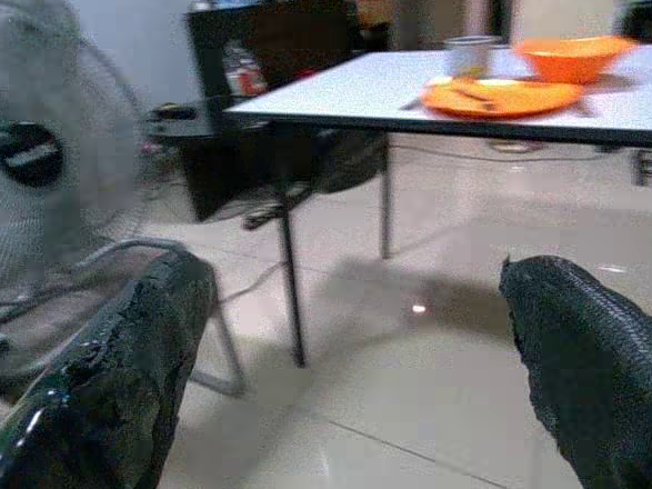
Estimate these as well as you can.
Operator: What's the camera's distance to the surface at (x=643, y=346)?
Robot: 6.2 centimetres
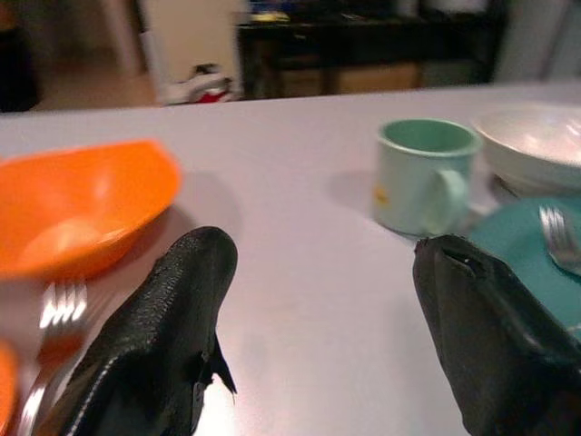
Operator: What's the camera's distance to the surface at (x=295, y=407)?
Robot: 21.1 centimetres
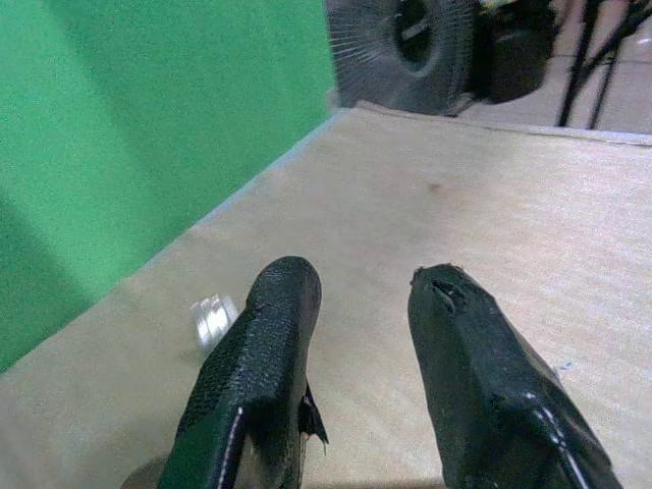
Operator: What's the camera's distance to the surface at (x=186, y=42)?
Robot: 32.4 centimetres
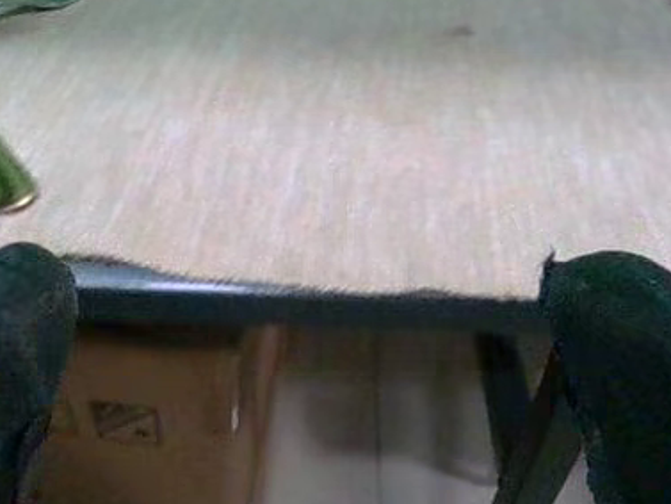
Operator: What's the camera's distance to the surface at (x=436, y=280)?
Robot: 24.3 centimetres
